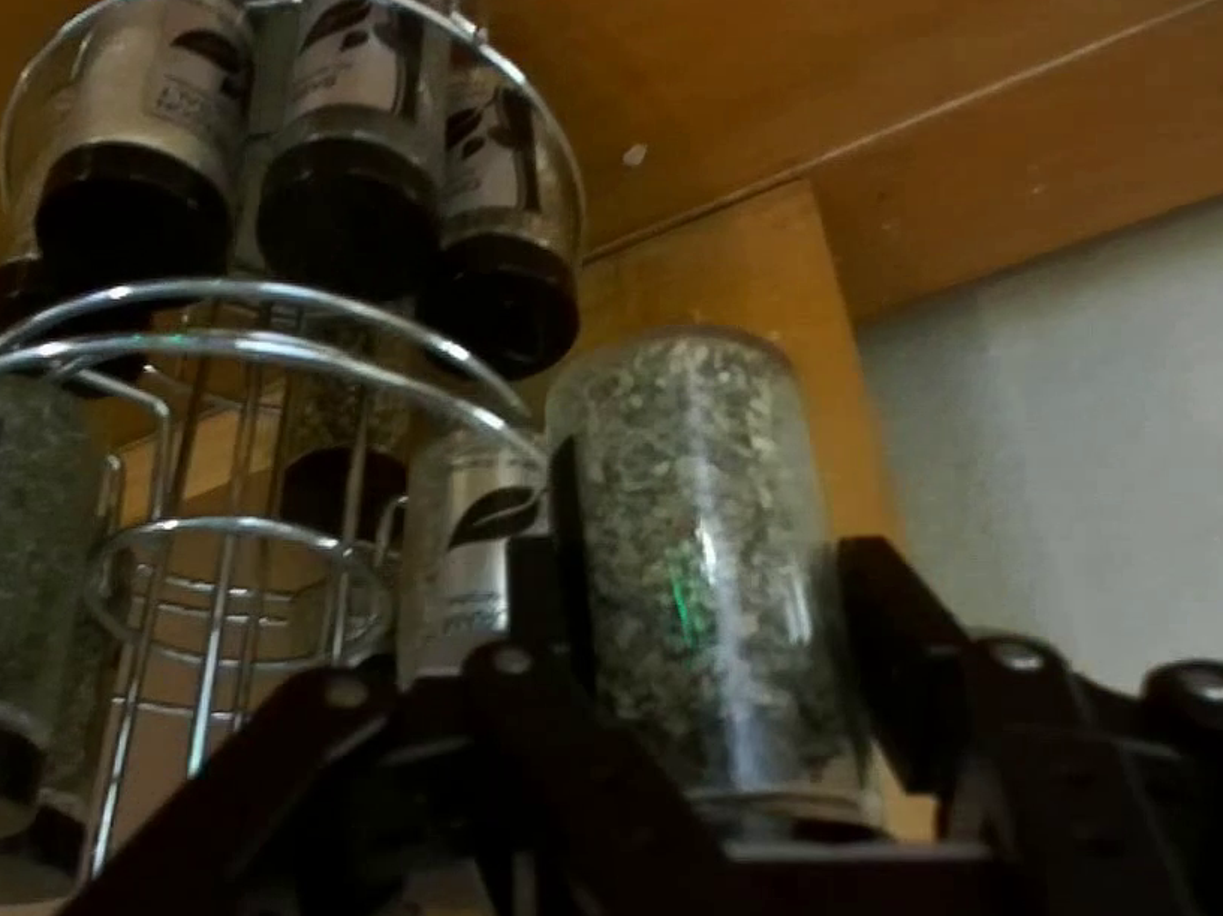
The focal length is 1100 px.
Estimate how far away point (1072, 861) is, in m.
0.084
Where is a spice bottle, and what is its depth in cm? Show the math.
Location: (674, 413)
Endpoints: (592, 611), (826, 567)
Size in pixels = √((826 − 592)² + (611 − 567)²) = 238 px
Actual size ≈ 3.5 cm
Distance = focal length × actual size / size in pixels = 1100 × 3.5 / 238 = 16.2 cm
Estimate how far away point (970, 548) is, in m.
0.407
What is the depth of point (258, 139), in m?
0.324
